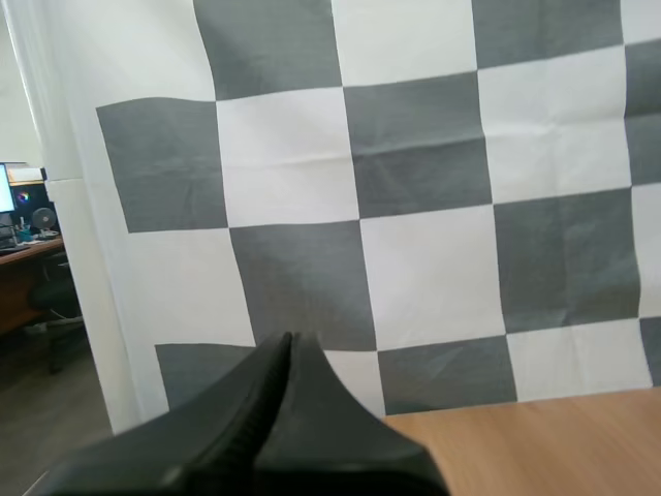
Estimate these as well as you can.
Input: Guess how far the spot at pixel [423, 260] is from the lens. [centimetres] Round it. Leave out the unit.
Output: 48
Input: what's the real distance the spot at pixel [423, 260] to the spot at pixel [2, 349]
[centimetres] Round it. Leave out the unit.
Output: 368
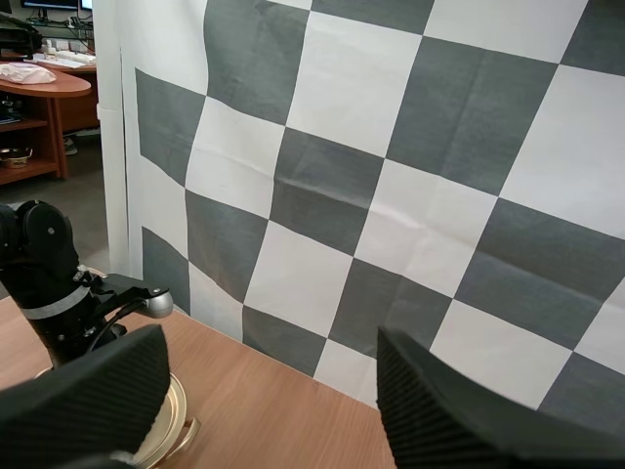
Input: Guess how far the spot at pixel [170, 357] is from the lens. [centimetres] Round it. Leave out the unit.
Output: 63
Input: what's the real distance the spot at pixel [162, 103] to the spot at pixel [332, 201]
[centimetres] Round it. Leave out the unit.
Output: 34
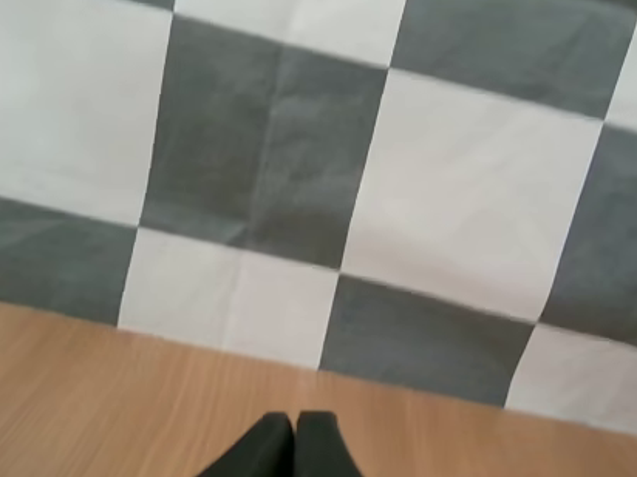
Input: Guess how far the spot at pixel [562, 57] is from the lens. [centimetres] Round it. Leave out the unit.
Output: 41
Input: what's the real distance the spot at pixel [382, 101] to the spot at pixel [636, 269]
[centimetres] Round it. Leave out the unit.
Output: 23
